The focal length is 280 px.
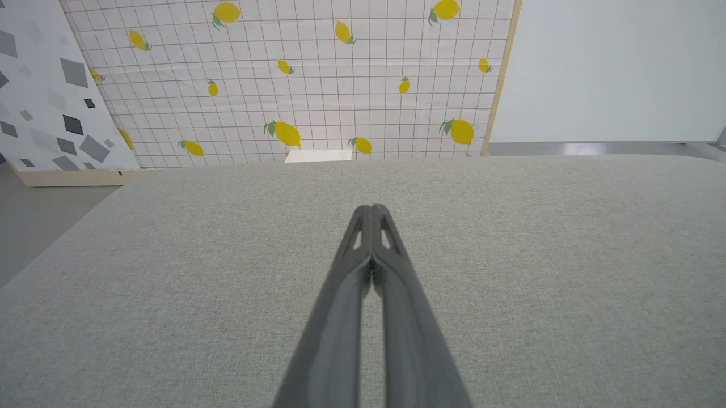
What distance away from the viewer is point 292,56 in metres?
0.814

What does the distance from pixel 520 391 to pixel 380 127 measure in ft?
2.769

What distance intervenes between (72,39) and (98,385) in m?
1.057

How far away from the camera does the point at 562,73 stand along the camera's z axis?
987 millimetres

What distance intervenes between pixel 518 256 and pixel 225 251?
0.300m

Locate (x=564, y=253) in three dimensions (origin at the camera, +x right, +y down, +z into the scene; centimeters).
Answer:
(20.3, 5.9, 27.2)

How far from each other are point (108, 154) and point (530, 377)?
1.374m

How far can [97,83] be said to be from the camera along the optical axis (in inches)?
33.53

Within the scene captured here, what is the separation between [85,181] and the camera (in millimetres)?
1083

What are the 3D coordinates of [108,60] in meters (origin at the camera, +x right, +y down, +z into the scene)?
(-0.772, -0.409, 0.813)

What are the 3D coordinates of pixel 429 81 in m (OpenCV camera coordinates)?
(0.211, -0.349, 0.855)

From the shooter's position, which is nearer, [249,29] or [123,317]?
[123,317]

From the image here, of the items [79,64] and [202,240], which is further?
[79,64]

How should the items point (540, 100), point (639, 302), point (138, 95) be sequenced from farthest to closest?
point (540, 100) → point (138, 95) → point (639, 302)

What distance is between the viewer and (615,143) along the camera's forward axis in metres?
1.153

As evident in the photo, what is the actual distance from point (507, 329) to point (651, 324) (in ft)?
0.391

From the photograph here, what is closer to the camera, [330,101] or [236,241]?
[236,241]

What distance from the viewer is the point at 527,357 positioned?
0.198 m

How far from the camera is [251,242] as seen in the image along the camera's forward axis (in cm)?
30.3

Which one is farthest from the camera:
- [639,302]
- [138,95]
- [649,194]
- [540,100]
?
[540,100]

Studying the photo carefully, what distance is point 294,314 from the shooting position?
232mm

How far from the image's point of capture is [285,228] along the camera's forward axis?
319 millimetres

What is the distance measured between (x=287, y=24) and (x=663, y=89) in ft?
4.605
